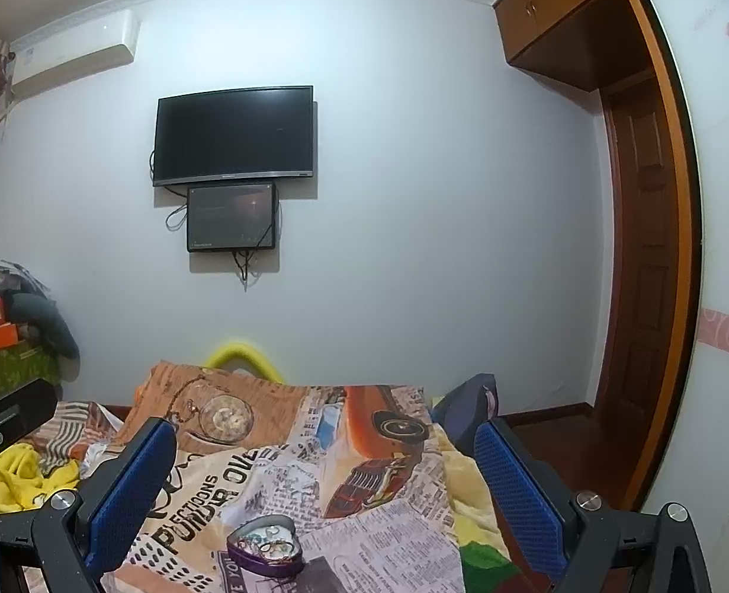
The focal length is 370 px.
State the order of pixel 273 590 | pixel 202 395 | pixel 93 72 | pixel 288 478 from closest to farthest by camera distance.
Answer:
pixel 273 590 < pixel 288 478 < pixel 202 395 < pixel 93 72

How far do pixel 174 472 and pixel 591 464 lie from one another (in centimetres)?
187.2

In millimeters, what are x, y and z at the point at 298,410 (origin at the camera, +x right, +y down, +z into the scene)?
(-177, 308, 951)

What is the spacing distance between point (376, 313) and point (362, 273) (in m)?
0.198

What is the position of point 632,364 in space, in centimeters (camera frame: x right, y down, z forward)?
(150.9, 33.8, 161.4)

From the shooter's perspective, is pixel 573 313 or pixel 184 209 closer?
pixel 184 209

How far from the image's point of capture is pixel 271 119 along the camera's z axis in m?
1.443

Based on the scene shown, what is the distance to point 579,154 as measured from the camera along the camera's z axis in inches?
70.24

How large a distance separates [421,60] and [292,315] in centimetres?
144.5

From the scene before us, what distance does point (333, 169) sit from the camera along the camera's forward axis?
62.40 inches

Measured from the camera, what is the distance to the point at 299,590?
1.059 ft

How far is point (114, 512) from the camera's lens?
0.064 meters

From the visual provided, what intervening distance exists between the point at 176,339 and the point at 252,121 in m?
1.064

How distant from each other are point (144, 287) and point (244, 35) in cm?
135.7

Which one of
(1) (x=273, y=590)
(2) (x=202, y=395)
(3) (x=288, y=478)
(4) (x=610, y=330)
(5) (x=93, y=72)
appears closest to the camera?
(1) (x=273, y=590)

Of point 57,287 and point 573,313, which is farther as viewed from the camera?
point 573,313

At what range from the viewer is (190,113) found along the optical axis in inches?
53.95

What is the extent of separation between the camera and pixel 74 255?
1.402m

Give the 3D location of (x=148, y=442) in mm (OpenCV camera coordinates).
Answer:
(-64, 44, 90)

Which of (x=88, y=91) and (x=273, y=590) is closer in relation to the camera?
(x=273, y=590)

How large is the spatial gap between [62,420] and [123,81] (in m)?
1.635

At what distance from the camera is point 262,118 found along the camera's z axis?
143.5 cm

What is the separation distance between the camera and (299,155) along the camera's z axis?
148.6cm
